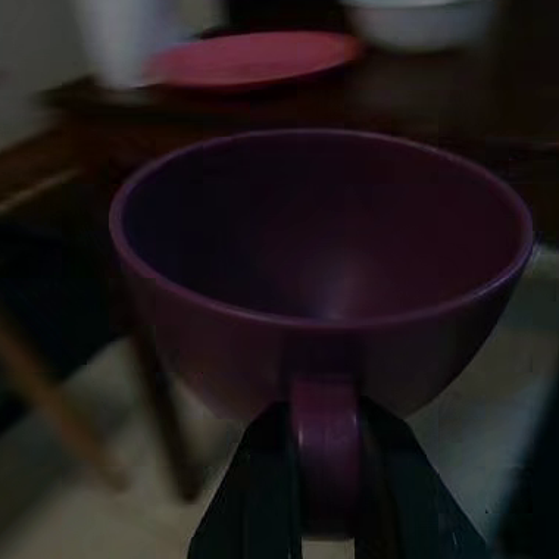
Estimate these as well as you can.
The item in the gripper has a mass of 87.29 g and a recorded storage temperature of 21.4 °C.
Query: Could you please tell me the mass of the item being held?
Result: The item being held has a mass of 87.29 g.
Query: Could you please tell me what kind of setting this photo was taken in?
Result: A dim indoor room
Query: Please work out how wide the cup @ (321, 268) is. Give it in cm.
Result: 7.8
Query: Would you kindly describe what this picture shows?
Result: A gripper holds a purple, bowl-shaped cup by its handle, with a pinkish-red plate and white items on a dark table behind it.
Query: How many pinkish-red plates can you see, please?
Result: One
